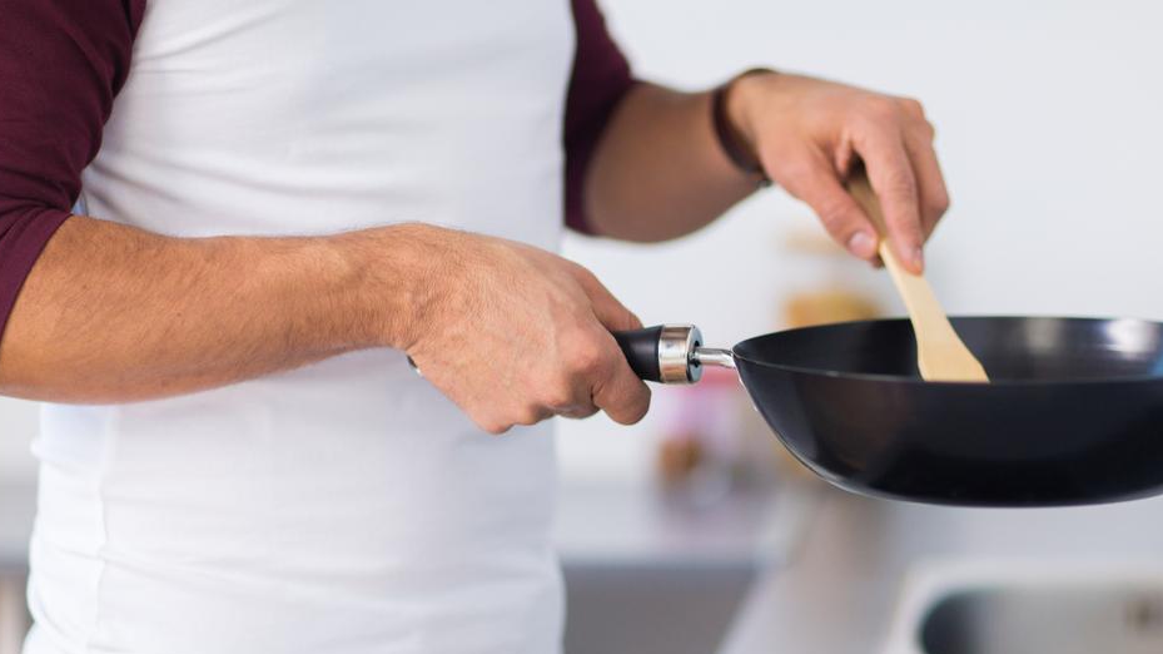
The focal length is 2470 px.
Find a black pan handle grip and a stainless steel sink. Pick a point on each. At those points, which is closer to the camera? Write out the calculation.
Black pan handle grip: pixel (662, 352), depth: about 125.7 cm
Stainless steel sink: pixel (1124, 628), depth: about 197.1 cm
Depths: 125.7 < 197.1
Closer: black pan handle grip
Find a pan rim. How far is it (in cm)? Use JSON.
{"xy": [1057, 382], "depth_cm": 114.7}
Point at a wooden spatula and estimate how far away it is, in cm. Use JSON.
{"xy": [919, 305], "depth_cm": 134.1}
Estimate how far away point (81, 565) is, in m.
1.392
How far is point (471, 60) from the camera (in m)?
1.463
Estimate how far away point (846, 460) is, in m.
1.214
